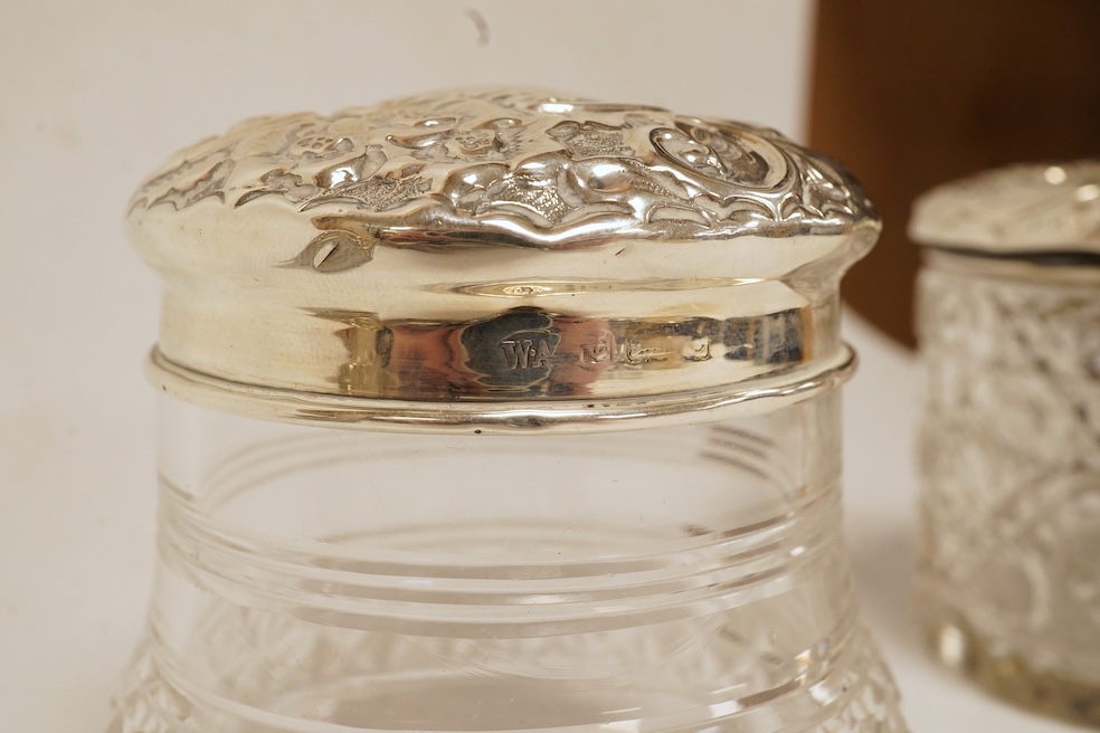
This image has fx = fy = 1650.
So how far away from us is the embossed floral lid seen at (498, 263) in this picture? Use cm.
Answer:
Measured from the camera, the embossed floral lid seen at (498, 263) is 17.3 cm away.
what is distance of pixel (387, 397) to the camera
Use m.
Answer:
In camera coordinates, pixel (387, 397) has a depth of 0.179 m.
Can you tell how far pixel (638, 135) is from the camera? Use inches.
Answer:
Looking through the camera, pixel (638, 135) is about 7.5 in away.
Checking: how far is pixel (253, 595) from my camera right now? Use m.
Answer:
The range from the camera to pixel (253, 595) is 0.192 m.
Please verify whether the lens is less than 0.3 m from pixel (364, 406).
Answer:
yes
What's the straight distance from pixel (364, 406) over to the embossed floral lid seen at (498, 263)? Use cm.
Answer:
In the real scene, pixel (364, 406) and the embossed floral lid seen at (498, 263) are separated by 2.2 cm, point to point.
